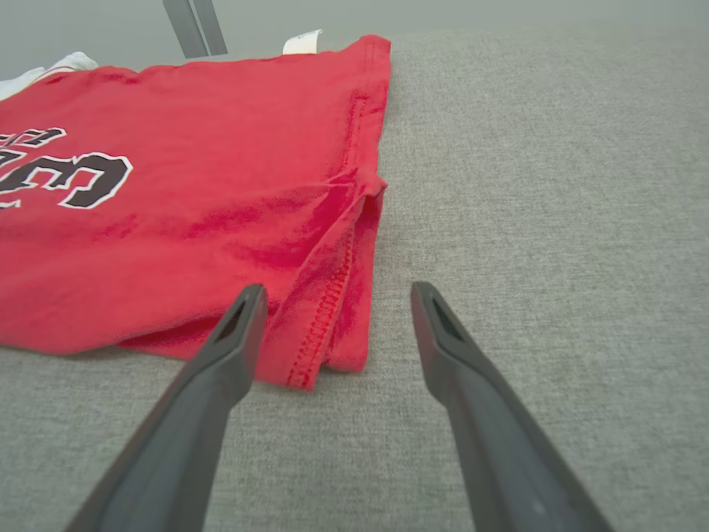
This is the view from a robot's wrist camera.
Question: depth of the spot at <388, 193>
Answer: The spot at <388, 193> sits about 17.7 cm away.

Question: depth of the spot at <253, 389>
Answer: The spot at <253, 389> sits about 12.4 cm away.

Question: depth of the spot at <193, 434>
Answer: The spot at <193, 434> sits about 6.2 cm away.

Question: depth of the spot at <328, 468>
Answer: The spot at <328, 468> sits about 11.1 cm away.

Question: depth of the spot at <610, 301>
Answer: The spot at <610, 301> sits about 13.8 cm away.

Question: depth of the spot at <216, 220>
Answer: The spot at <216, 220> sits about 16.0 cm away.

